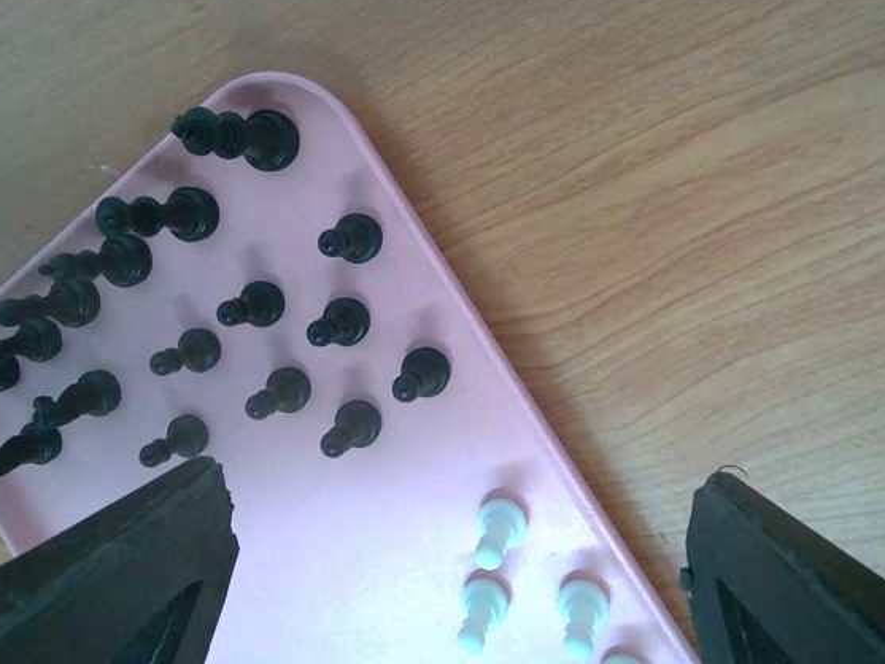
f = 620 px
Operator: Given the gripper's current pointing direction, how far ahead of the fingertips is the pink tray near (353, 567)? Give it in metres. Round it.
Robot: The pink tray near (353, 567): 0.08m.
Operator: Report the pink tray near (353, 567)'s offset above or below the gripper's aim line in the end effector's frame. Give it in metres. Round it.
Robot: Go 0.11m down.
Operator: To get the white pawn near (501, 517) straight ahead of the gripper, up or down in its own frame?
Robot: Shift down.
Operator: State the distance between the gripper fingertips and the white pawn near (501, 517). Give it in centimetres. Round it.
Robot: 11cm in a straight line.
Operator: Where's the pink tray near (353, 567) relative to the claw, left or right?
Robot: Should be left.
